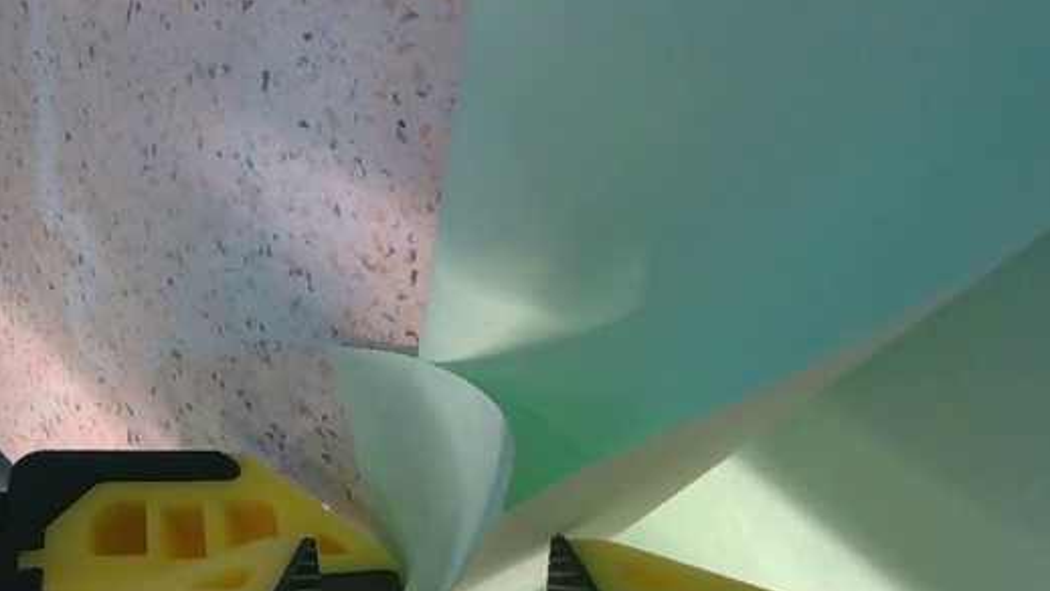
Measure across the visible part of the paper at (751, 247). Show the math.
Real size ≈ 7.5 cm
Edge pixels: (439, 223), (992, 267)
Size in pixels = √((992 − 439)² + (267 − 223)²) = 555 px
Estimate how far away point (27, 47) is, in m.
0.213
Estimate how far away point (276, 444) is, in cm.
18.2
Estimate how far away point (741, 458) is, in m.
0.106
